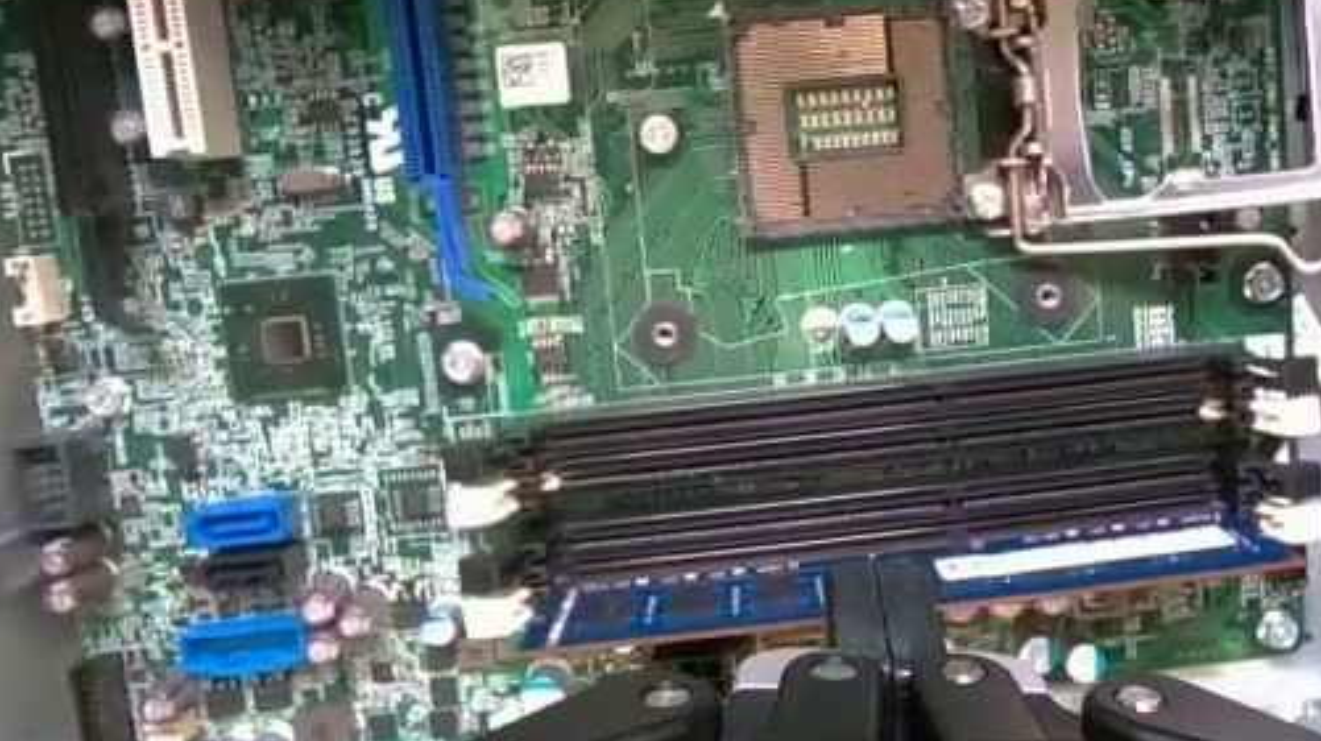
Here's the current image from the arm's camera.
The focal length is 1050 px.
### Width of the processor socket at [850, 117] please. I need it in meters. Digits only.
0.040

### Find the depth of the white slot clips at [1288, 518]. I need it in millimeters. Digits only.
194

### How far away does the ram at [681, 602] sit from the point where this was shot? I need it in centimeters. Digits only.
18.5

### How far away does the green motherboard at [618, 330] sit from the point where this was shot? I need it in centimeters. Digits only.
20.1

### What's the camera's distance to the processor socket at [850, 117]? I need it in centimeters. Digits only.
19.8

